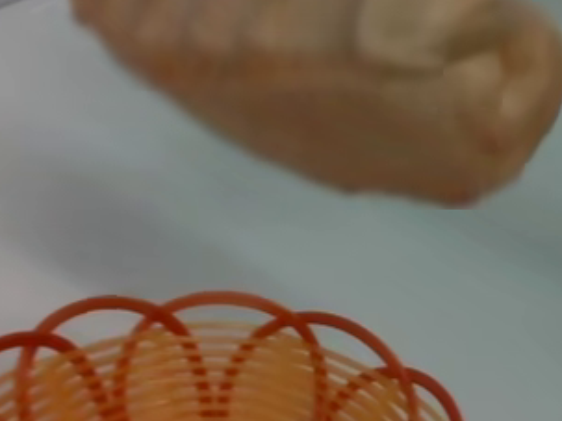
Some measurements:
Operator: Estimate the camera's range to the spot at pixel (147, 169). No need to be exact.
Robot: 45cm
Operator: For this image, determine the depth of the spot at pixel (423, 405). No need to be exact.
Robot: 30cm
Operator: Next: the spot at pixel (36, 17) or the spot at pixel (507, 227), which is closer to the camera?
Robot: The spot at pixel (507, 227)
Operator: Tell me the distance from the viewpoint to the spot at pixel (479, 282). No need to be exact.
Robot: 42cm
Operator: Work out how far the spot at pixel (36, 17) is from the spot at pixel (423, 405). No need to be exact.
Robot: 31cm
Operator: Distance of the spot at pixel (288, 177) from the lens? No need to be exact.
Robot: 46cm
